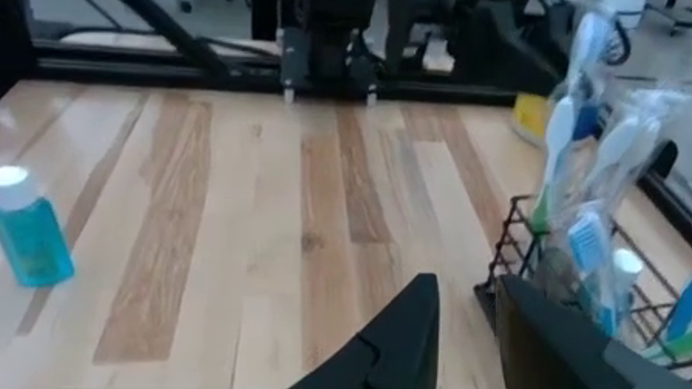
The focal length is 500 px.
If the holder at 518,258 were nudged away from the picture's centre line, which way would it travel, left or right?
=> right
Pulling the holder at 518,258 toward the side edge of the photo it's farthest from: left or right?
=> left
Suppose the planner flips the frame vertically. Which side, right or left, holds the small blue bottle at 20,212?
=> left
Which half of the photo would you search to find the small blue bottle at 20,212, left or right?
=> left
